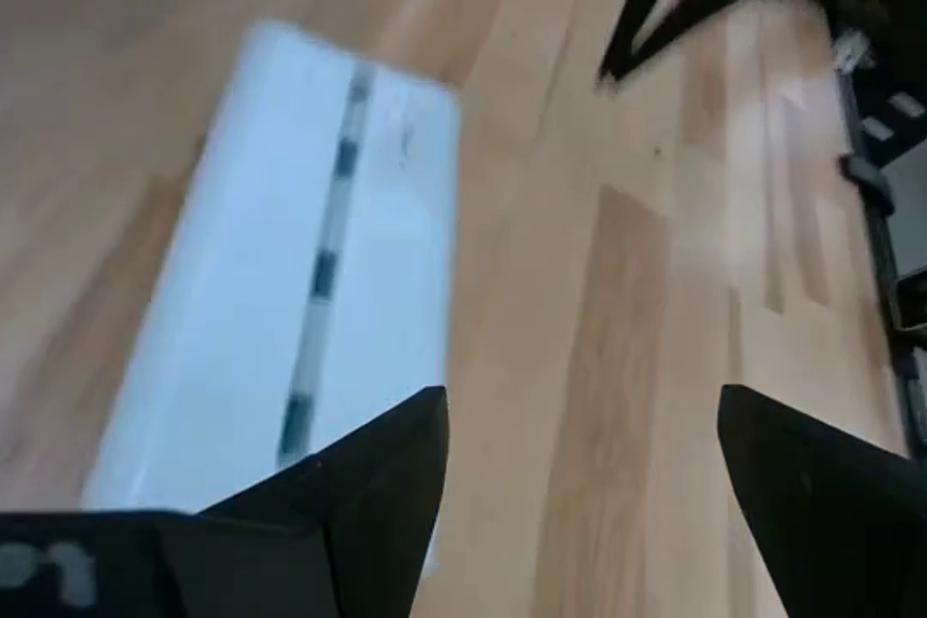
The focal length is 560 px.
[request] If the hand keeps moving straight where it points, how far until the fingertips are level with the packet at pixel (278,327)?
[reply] 5.6 cm.
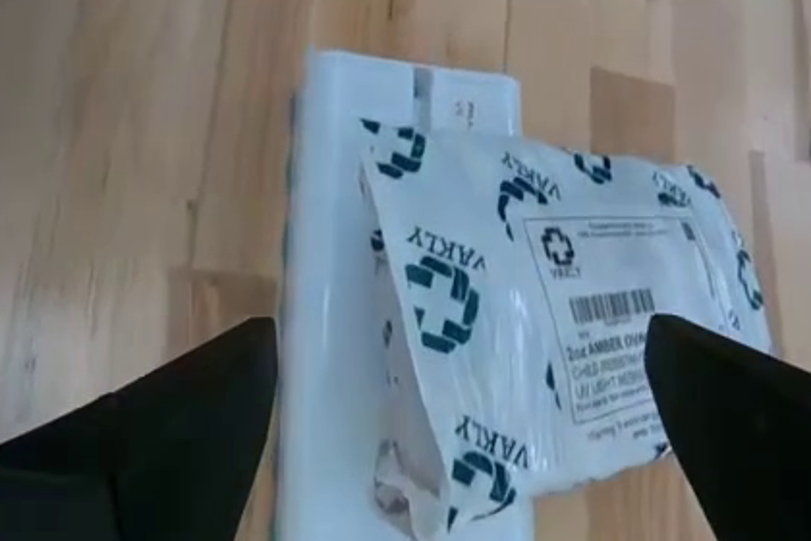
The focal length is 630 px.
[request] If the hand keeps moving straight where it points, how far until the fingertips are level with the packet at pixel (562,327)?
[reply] 6.3 cm.
